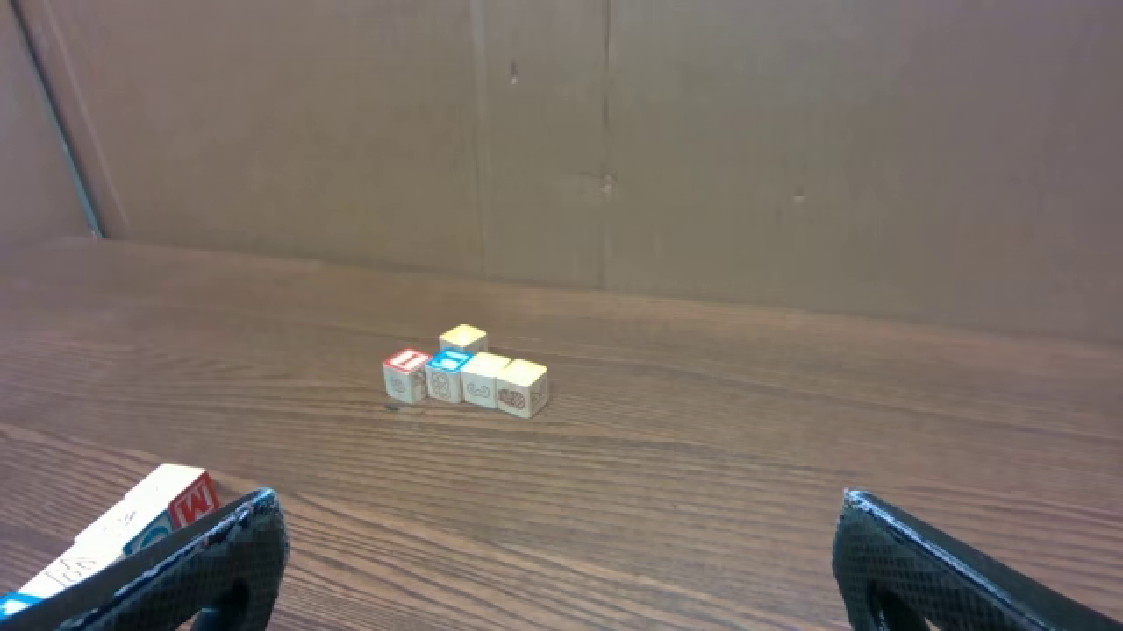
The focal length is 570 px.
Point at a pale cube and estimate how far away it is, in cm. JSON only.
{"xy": [520, 382], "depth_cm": 42.0}
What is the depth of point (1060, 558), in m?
0.305
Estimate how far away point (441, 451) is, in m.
0.398
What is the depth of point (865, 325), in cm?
55.4
